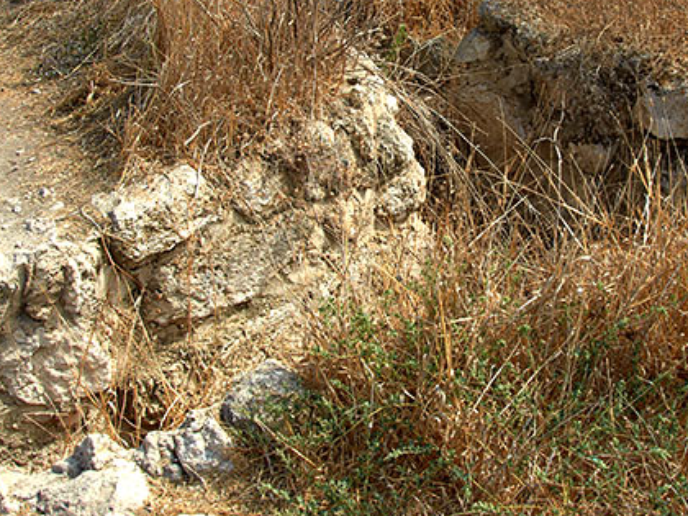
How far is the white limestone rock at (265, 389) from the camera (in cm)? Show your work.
Edges: (226, 425), (288, 365)
Physical size ≈ 26.3 cm
Apparent size = √((288 − 226)² + (425 − 365)²) = 86 px
Focal length ≈ 900 px
Distance from the camera = focal length × physical size / apparent size = 900 × 26.3 / 86 = 275.2 cm
